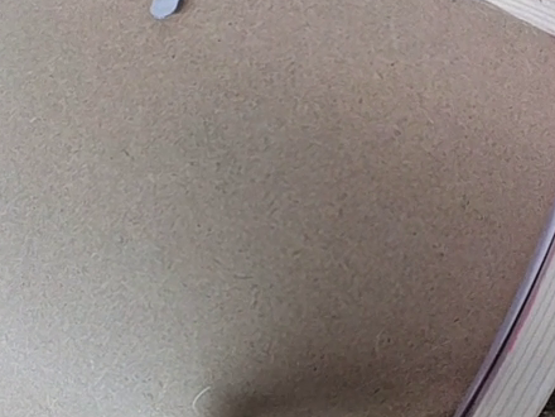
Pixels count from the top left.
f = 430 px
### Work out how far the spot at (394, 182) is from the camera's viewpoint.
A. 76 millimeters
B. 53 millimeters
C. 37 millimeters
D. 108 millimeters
D

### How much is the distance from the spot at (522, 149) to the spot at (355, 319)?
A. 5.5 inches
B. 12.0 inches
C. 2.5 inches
C

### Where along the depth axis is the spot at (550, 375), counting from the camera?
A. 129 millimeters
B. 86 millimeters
B

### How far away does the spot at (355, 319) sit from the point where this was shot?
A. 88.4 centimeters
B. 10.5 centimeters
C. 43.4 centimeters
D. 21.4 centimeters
B

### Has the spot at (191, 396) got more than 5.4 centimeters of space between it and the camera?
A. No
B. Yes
B

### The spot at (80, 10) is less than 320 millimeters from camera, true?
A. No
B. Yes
B

